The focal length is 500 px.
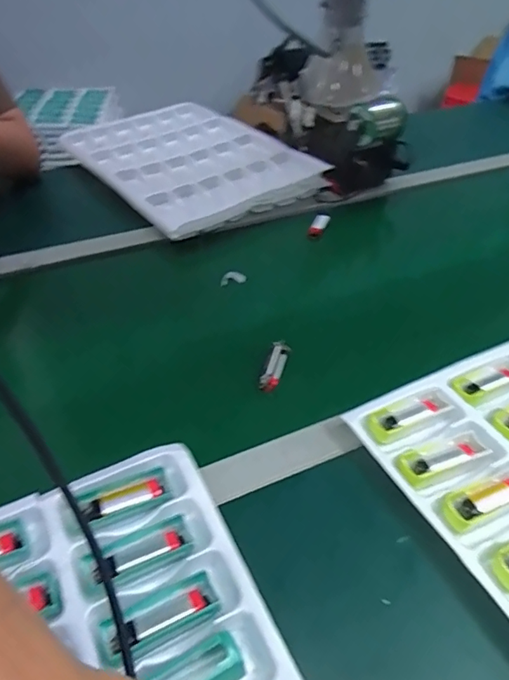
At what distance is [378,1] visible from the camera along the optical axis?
6.109 feet

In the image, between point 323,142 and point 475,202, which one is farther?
point 475,202

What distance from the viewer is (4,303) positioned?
0.705m

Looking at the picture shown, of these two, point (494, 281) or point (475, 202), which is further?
point (494, 281)

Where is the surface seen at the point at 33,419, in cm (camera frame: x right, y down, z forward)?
(-35.9, 13.0, 81.2)

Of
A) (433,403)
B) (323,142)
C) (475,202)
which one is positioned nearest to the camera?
(433,403)

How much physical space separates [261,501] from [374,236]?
2.130 ft

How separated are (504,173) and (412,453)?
81.3cm

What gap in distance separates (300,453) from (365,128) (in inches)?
22.17

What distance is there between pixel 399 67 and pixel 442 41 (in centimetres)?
20.8

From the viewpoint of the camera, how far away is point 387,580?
0.394 m

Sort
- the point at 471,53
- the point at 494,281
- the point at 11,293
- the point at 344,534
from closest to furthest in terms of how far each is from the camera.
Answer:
the point at 344,534, the point at 11,293, the point at 494,281, the point at 471,53

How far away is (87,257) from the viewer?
733 mm

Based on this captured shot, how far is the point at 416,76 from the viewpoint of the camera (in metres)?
2.187

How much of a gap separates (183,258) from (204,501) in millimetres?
465

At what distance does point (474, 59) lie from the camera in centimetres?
222.1

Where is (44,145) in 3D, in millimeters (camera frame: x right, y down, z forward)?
(-674, -623, 1598)

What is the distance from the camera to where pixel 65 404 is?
835 mm

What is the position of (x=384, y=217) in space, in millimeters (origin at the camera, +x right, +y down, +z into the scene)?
(244, -230, 932)

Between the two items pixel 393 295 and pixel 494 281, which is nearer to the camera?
pixel 393 295

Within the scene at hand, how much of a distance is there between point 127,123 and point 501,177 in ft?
2.536

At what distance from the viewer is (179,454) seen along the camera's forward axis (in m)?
0.440

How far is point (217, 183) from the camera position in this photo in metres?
0.822
